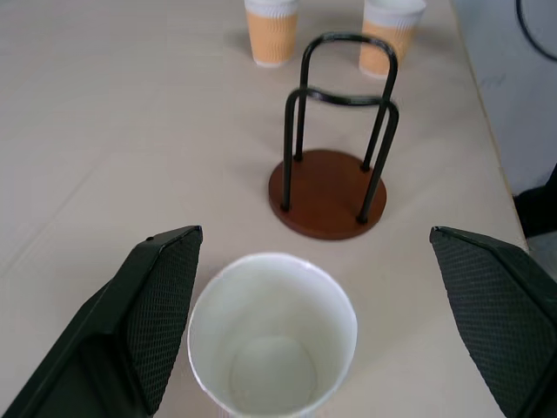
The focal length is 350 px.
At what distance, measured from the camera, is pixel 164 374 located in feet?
0.25

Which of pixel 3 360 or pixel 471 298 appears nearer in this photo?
pixel 471 298

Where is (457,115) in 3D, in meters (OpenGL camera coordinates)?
(0.207, 0.110, -0.393)

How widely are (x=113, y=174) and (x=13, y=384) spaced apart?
18.4 centimetres

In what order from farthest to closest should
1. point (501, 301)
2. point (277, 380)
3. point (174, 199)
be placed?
point (174, 199), point (277, 380), point (501, 301)

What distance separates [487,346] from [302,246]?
0.21 m

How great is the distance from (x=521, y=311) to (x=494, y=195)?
30.4 centimetres

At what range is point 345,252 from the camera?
10.93 inches

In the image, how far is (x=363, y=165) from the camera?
0.32 metres

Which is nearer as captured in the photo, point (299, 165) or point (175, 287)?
point (175, 287)

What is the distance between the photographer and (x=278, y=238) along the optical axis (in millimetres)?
283

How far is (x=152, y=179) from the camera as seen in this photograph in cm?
32.3

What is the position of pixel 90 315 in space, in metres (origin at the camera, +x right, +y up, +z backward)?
(-0.034, -0.019, -0.061)

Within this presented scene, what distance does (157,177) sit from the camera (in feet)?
1.06

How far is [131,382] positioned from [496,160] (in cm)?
39.4

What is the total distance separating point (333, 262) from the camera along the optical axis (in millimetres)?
272

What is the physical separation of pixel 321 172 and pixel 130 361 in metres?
0.28

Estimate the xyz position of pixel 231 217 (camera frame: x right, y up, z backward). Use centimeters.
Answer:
(-4.0, -0.6, -29.6)

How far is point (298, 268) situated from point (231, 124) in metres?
0.24

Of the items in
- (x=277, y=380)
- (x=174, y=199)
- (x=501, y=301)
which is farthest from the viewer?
(x=174, y=199)

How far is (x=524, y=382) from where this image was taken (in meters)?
0.07

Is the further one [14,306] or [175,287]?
[14,306]

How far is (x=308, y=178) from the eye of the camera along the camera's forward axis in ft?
1.05
